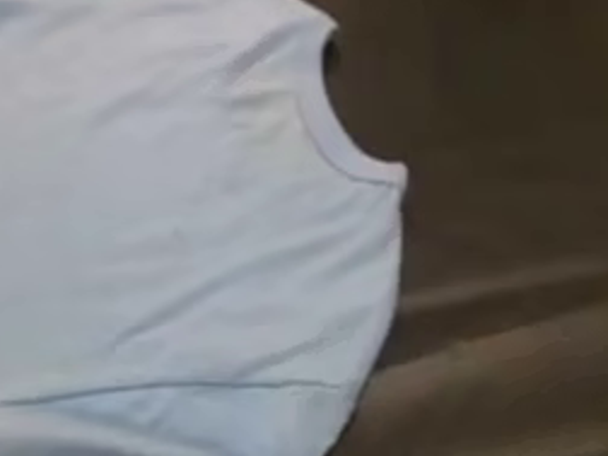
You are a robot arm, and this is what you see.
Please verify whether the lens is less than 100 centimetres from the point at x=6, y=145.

Yes.

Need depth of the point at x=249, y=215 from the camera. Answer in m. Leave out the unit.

0.401

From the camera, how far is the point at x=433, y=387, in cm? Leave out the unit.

32.4

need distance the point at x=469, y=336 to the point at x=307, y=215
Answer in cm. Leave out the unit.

10.1

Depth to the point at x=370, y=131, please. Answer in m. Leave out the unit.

0.465

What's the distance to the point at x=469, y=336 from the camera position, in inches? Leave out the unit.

13.6

